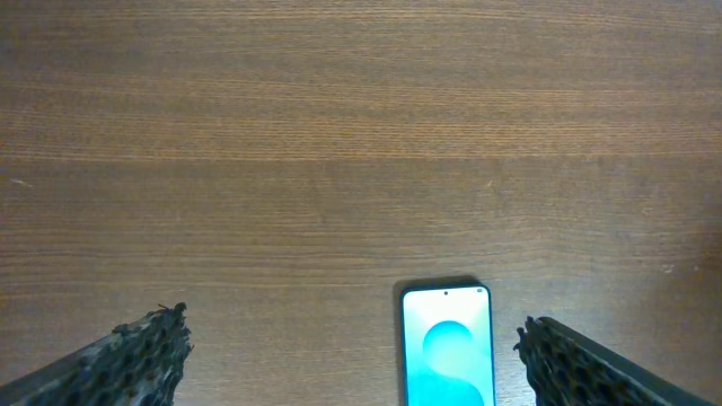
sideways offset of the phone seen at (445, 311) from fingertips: Right by 6.9 cm
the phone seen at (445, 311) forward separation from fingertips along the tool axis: 16.0 cm
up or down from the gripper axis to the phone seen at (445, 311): Down
